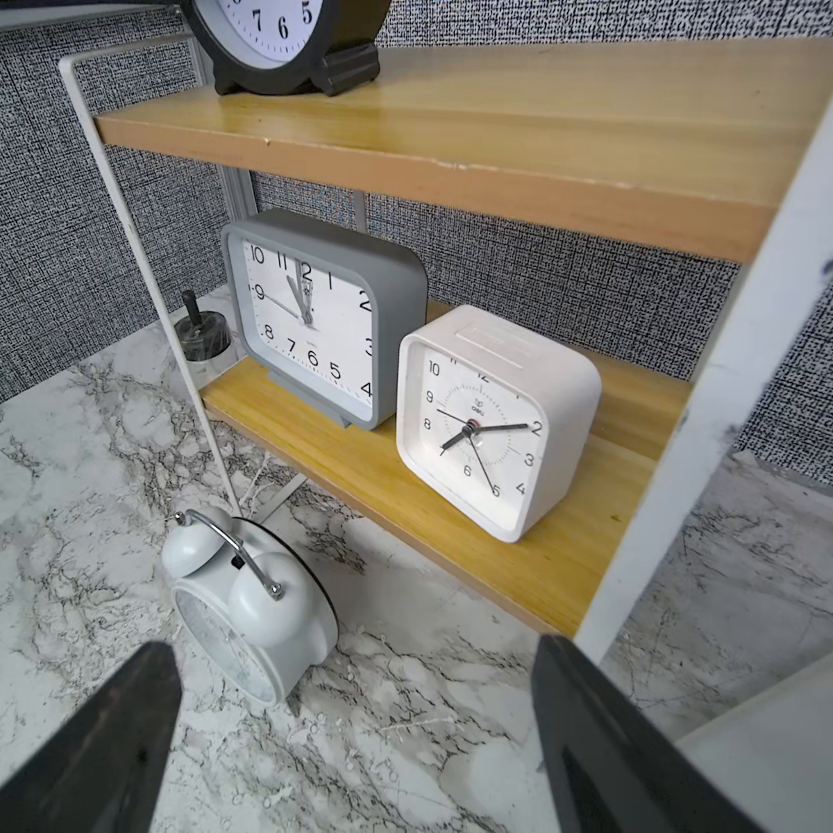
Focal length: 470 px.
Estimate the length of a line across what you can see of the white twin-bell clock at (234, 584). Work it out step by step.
Actual size ~ 12.8 cm
Endpoints: (174, 513), (307, 669)
Size in pixels = sqrt((307 - 174)**2 + (669 - 513)**2) = 205 px
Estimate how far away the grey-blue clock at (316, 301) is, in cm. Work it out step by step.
Actual size ~ 11.7 cm
Endpoints: (287, 389), (341, 227)
Size in pixels = sqrt((341 - 287)**2 + (389 - 227)**2) = 171 px
Distance = focal length * actual size / size in pixels = 470 * 11.7 / 171 = 32.2 cm
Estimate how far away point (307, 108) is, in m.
0.197
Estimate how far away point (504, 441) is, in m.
0.220
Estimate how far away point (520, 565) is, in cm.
23.1
